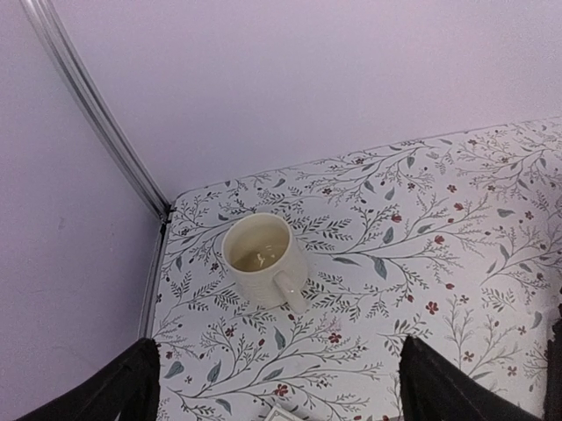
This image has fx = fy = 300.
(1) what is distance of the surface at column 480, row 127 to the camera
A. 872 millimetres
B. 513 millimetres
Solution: B
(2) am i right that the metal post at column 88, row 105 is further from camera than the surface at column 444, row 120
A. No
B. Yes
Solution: A
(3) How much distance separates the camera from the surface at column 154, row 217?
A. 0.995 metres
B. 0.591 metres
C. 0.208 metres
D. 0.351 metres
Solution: B
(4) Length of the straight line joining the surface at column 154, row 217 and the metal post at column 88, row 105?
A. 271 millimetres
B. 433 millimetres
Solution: A
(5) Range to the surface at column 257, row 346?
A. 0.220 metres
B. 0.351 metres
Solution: B
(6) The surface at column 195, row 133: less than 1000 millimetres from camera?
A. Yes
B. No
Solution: A
